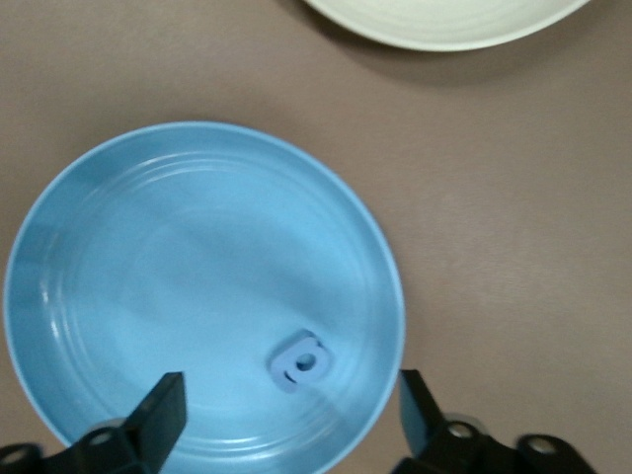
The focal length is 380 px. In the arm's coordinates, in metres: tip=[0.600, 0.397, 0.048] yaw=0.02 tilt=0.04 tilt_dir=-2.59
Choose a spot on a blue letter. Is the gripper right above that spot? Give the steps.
Blue letter: at (298, 361)
Going straight down, the gripper lands at: (300, 337)
Gap right in the picture ≈ -0.001 m
Gap up in the picture ≈ -0.015 m
Picture right, in the arm's axes = (cos(yaw), sin(yaw)) = (cos(0.02), sin(0.02)) = (1.000, 0.020)
Picture up, in the arm's axes = (-sin(yaw), cos(yaw)) = (-0.020, 1.000)
Move = gap right * picture right + gap up * picture up = -0.001 * (1.000, 0.020) + (-0.015) * (-0.020, 1.000) = (-0.001, -0.015) m
Target = tip + move = (0.600, 0.397) + (-0.001, -0.015) = (0.599, 0.382) m
Length of the move = sqrt((-0.001)^2 + (-0.015)^2) = 0.015 m
Lined up (within 0.02 m)? 0.015 < 0.02, so yes
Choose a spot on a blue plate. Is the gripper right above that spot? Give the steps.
Blue plate: at (118, 247)
Going straight down, the gripper lands at: (300, 337)
Gap right in the picture ≈ -0.094 m
Gap up in the picture ≈ 0.051 m
Picture right, in the arm's axes = (cos(yaw), sin(yaw)) = (cos(0.02), sin(0.02)) = (1.000, 0.020)
Picture up, in the arm's axes = (-sin(yaw), cos(yaw)) = (-0.020, 1.000)
Move = gap right * picture right + gap up * picture up = -0.094 * (1.000, 0.020) + 0.051 * (-0.020, 1.000) = (-0.095, 0.049) m
Target = tip + move = (0.600, 0.397) + (-0.095, 0.049) = (0.505, 0.446) m
Length of the move = sqrt((-0.095)^2 + 0.049^2) = 0.107 m
Lined up (within 0.02 m)? 0.107 >= 0.02, so no
